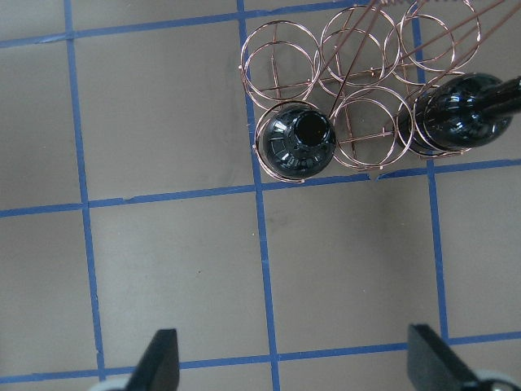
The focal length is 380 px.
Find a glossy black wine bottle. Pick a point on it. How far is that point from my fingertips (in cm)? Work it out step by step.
Where the fingertips would meet: pixel (290, 334), depth: about 16.0 cm
Glossy black wine bottle: pixel (299, 140), depth: about 26.7 cm
Forward = object depth - fingertip depth = 26.7 - 16.0 = 10.7 cm
Right of the fingertips: about 1.3 cm
Down from the fingertips: about -9.7 cm
Total distance = sqrt(forward^2 + right^2 + down^2) = sqrt(10.7^2 + 1.3^2 + (-9.7)^2) = 14.5 cm
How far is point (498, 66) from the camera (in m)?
0.51
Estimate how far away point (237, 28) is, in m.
0.52
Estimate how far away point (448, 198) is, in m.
0.52
